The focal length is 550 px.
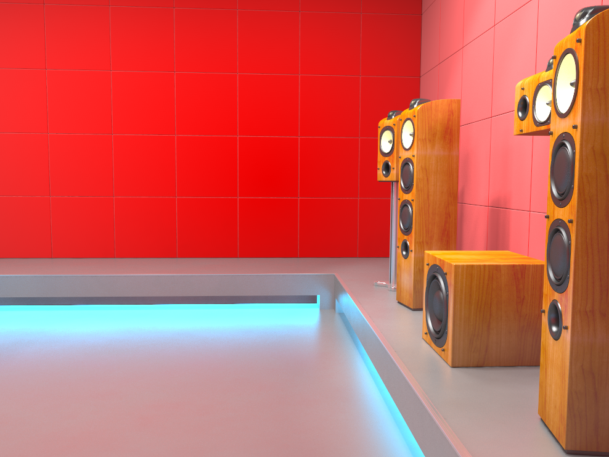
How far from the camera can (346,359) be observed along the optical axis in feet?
8.95

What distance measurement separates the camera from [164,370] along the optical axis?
2.56 m

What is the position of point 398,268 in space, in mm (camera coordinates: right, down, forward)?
(493, 210, 2862)

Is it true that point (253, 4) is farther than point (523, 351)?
Yes

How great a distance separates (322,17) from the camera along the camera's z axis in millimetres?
4411

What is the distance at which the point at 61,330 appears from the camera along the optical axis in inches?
127

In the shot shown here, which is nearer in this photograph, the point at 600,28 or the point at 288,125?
the point at 600,28

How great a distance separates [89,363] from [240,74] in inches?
104

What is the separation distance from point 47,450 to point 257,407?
2.45 ft

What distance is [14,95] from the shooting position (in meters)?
4.32

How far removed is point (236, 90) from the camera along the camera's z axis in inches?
174

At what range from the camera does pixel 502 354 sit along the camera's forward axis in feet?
6.20

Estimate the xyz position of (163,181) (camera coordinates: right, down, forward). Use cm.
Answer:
(-115, -38, 444)

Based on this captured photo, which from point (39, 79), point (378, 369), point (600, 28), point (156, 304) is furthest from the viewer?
point (39, 79)

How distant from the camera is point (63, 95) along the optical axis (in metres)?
4.34

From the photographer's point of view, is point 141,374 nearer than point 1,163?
Yes

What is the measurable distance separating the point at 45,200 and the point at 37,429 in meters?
2.86

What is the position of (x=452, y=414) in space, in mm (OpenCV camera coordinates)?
(407, 511, 1501)

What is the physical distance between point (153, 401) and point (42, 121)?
9.91ft

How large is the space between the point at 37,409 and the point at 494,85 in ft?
8.89

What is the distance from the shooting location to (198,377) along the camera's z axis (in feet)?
8.10

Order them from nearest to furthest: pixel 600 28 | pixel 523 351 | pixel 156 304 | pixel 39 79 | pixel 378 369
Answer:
1. pixel 600 28
2. pixel 523 351
3. pixel 378 369
4. pixel 156 304
5. pixel 39 79

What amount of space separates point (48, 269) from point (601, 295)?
3.62 meters
